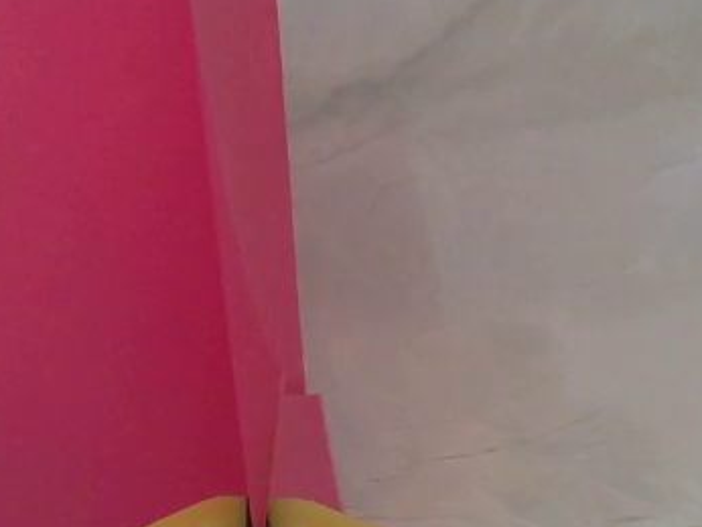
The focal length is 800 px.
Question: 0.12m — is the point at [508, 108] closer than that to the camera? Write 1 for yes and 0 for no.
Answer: 0

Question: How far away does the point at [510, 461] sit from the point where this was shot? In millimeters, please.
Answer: It's 214mm away.

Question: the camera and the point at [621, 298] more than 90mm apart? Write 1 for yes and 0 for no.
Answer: 1

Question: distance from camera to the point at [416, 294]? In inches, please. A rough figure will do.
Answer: 9in, roughly.

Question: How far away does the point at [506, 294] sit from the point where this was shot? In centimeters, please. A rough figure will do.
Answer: 22cm.

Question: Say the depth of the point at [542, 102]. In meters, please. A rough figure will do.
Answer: Roughly 0.22m from the viewpoint.

